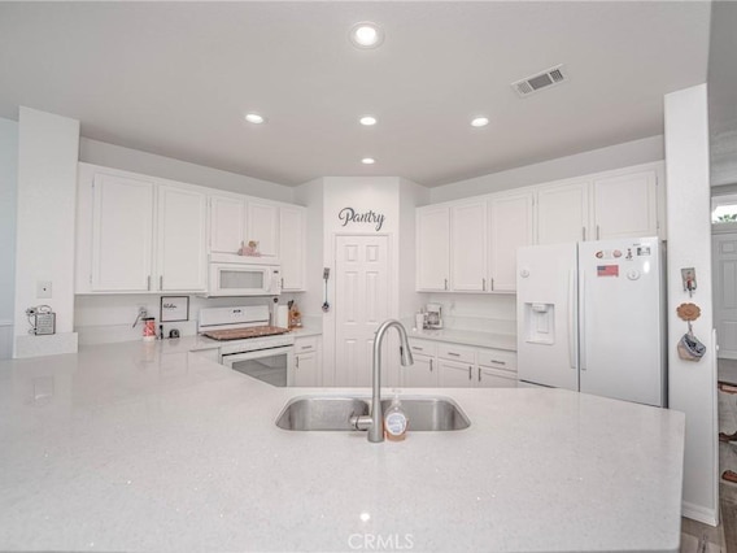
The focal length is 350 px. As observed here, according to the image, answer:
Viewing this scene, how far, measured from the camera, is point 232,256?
3.38 m

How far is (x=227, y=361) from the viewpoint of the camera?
3.00 metres

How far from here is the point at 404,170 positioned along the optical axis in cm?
362

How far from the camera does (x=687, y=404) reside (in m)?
2.05

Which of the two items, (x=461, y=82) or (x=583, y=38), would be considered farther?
(x=461, y=82)

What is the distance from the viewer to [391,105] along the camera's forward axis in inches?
91.3

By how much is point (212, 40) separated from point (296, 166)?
1.81 m

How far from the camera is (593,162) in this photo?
3058 millimetres

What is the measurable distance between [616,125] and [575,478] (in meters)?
2.62

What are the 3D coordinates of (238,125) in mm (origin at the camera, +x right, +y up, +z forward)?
(-954, 1109, 2616)

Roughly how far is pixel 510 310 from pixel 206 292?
9.61 ft

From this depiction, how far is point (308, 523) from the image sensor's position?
0.74 metres

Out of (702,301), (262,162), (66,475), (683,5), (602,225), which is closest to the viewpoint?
(66,475)

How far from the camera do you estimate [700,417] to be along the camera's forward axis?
201 centimetres

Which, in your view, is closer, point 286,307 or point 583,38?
point 583,38

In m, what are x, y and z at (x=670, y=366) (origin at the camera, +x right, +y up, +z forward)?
(1.83, -0.55, 2.12)

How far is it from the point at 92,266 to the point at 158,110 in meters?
1.23

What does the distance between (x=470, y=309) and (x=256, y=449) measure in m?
3.21

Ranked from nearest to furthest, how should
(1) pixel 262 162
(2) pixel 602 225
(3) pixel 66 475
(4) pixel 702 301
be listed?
1. (3) pixel 66 475
2. (4) pixel 702 301
3. (2) pixel 602 225
4. (1) pixel 262 162

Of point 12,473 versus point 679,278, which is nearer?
point 12,473

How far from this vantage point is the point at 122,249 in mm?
2779

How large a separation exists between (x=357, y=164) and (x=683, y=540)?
11.4 ft

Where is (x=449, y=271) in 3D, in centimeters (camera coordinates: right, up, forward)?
(86, 5, 373)
